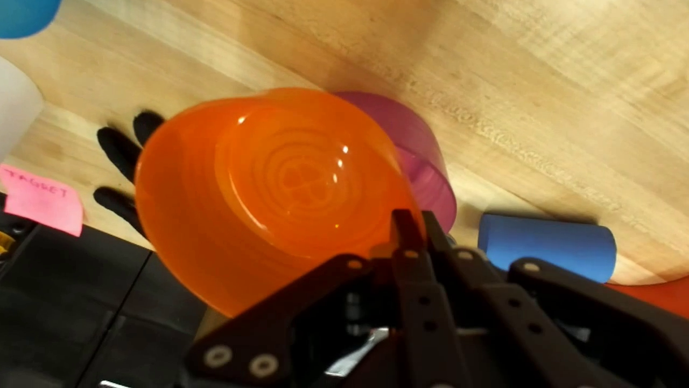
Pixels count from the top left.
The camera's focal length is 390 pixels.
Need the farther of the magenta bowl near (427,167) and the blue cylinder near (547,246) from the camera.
The blue cylinder is more distant.
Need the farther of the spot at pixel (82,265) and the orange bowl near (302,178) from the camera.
The spot at pixel (82,265) is more distant.
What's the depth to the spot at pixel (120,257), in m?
The spot at pixel (120,257) sits about 2.177 meters away.
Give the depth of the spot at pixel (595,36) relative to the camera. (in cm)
About 17.2 centimeters from the camera.
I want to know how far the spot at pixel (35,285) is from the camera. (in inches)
Approximately 75.4 inches.
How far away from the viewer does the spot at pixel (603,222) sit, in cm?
Estimated at 26.7 centimeters.
